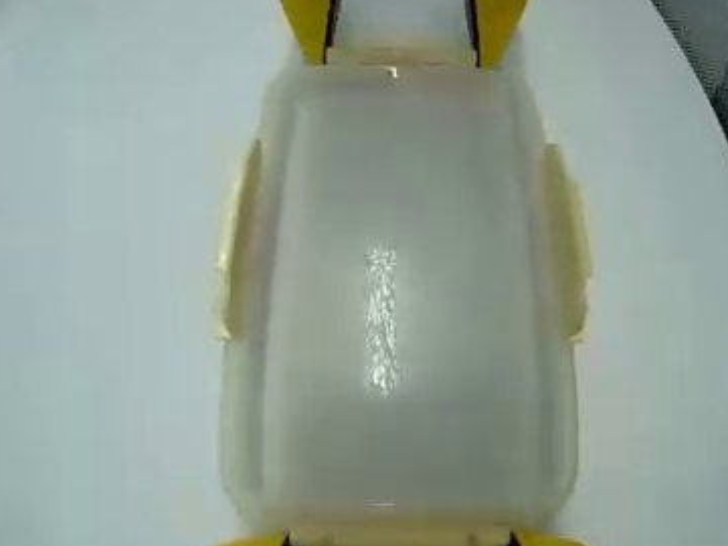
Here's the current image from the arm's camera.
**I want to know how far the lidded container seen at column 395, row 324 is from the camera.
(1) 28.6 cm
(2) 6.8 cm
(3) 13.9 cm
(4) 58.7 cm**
3

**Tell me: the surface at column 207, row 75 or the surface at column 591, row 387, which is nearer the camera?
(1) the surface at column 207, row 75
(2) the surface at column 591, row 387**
2

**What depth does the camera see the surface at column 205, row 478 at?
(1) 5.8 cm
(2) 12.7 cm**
2

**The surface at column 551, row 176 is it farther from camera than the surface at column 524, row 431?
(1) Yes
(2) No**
1

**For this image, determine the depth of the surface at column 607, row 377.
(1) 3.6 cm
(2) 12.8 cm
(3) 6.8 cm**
2

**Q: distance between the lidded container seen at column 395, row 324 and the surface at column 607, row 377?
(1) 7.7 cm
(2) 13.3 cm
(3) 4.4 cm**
1

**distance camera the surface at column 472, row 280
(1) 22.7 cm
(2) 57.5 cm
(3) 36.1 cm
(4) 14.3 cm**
4

